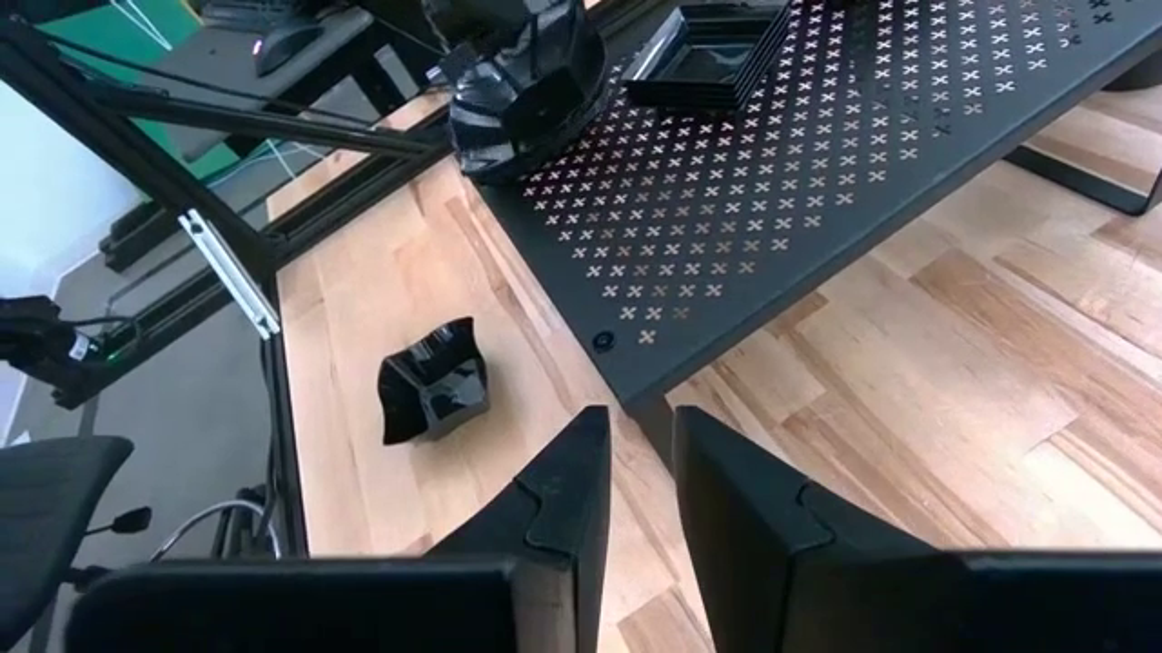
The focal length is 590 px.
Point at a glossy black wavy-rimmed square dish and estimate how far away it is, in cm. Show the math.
Pixel: (433, 374)
Endpoints: (378, 387), (484, 373)
Span in pixels = √((484 - 378)² + (387 - 373)²) = 107 px
Actual span ≈ 8.0 cm
Depth = focal length · actual span / span in pixels = 590 · 8.0 / 107 = 44.1 cm
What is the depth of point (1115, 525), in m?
0.26
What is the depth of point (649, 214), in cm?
26.9
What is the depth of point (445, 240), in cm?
59.4
